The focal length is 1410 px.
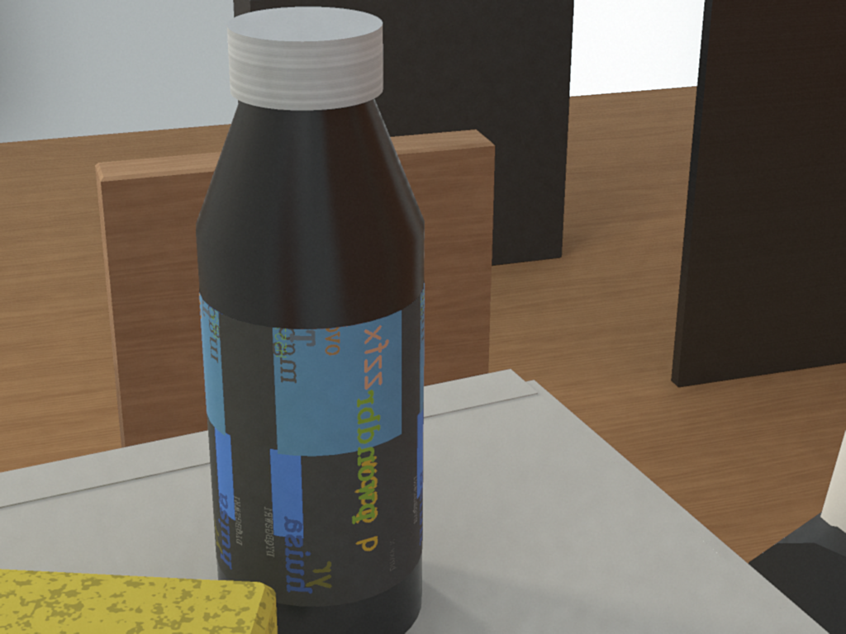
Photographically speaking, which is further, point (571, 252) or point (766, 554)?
point (571, 252)

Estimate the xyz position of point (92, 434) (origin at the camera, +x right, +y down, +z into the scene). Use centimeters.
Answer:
(-67.4, 24.0, 287.9)

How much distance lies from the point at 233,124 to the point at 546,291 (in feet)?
10.849

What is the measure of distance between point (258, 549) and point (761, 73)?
2686mm

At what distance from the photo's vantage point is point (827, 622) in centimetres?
59.0

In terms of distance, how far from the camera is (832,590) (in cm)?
58.4

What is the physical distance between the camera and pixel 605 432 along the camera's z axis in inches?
114.24

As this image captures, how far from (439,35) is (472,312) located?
1.746 metres

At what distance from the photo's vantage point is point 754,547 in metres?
2.518

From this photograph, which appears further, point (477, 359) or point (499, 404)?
point (477, 359)

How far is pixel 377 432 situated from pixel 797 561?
355 millimetres

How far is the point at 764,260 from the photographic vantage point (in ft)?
9.896

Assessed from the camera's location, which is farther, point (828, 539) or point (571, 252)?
point (571, 252)

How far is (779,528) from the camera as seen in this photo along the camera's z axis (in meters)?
2.575

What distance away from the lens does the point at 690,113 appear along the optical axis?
5.043 meters

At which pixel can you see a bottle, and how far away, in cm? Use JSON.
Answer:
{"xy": [314, 329], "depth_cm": 27.4}

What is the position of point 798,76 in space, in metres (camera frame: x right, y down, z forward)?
(0.760, -0.487, 2.861)

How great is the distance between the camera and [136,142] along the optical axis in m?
4.690
